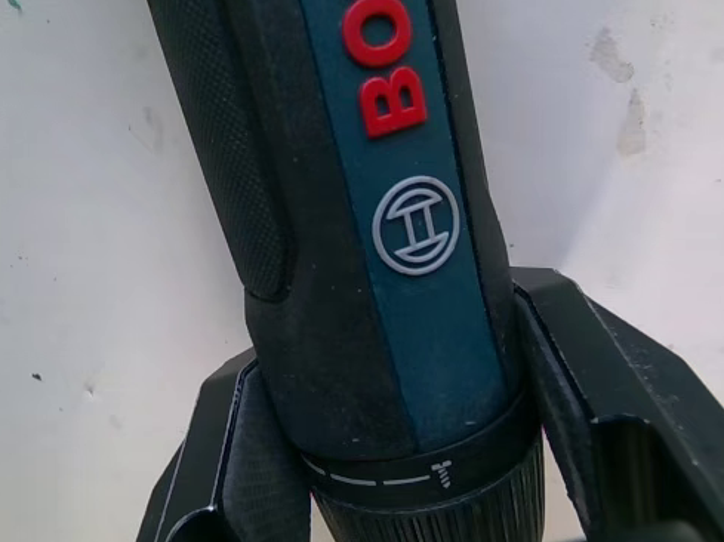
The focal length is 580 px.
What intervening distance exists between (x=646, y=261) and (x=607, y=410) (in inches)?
2.29

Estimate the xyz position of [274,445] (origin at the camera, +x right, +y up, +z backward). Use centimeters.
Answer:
(-1.2, -2.4, -7.9)

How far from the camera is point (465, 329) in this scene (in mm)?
72

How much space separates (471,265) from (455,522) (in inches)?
1.41

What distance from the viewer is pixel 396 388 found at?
0.234 feet

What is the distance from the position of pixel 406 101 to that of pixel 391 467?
46 millimetres

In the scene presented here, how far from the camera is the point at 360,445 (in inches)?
2.95

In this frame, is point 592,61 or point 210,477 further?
point 592,61

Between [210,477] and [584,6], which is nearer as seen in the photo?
[210,477]

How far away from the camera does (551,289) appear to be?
82 mm

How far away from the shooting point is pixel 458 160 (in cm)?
6.9

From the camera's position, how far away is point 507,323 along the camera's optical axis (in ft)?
0.25

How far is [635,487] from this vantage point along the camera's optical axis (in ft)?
0.20

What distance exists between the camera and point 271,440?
0.08 meters

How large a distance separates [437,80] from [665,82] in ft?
0.18

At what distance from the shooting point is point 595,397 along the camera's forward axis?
6.3cm

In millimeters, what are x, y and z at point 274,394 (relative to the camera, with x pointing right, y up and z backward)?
(-12, -17, -78)

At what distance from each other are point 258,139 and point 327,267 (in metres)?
0.02

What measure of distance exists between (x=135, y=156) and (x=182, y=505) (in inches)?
2.20

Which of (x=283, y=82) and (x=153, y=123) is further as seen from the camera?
(x=153, y=123)

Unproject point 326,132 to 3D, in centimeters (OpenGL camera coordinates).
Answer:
(-0.4, 1.5, -6.3)
